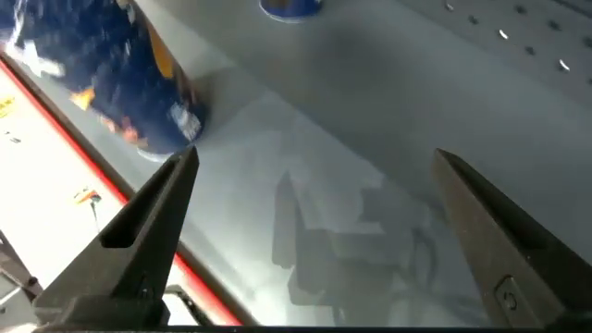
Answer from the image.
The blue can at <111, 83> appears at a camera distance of 16 centimetres.
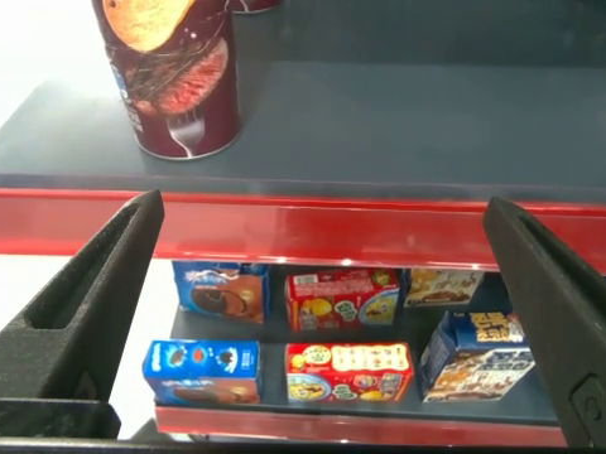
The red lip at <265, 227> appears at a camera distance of 24 centimetres.
